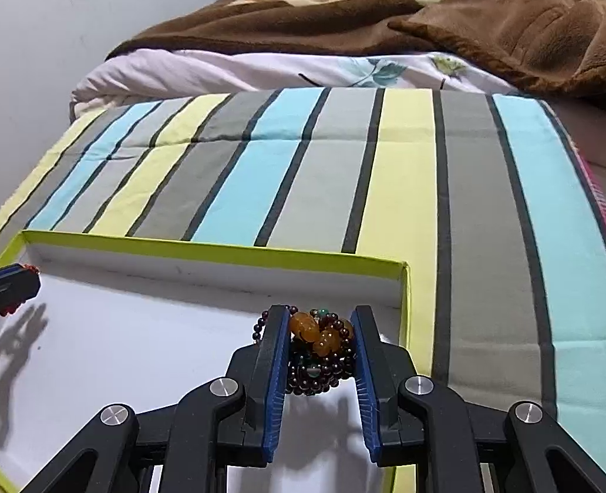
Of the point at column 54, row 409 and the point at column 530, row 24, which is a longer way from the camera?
The point at column 530, row 24, by depth.

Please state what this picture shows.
The picture shows a black gripper with blue pads holding a bunch of dark red and amber beads over a shallow white box with a yellow-green rim.

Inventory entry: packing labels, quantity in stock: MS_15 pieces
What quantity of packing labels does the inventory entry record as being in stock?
The entry records MS_15 pieces in stock.

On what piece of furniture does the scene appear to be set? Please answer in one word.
Bed

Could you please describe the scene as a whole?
A black gripper holds dark red and amber beads above a shallow white box with a yellow-green rim, and part of another dark object holding something red is visible at the left edge. The box rests on fabric with yellow, blue, grey and black stripes. Behind it are a pale patterned cloth, a brown blanket and a pale wall.

